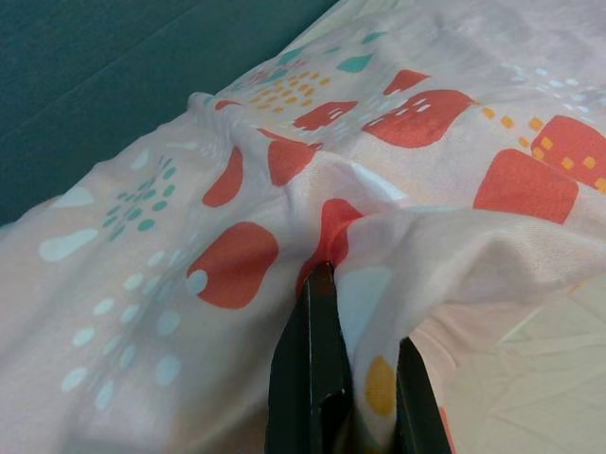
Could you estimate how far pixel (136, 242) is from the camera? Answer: 5.6 in
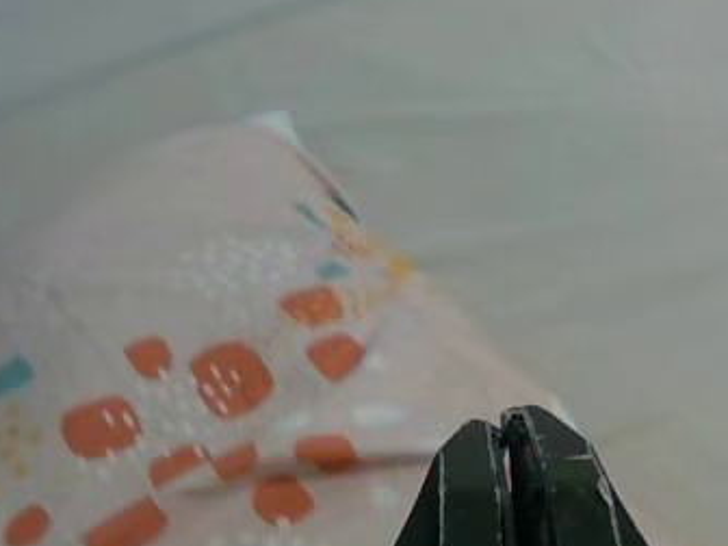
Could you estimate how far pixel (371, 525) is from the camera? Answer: 12.9 in
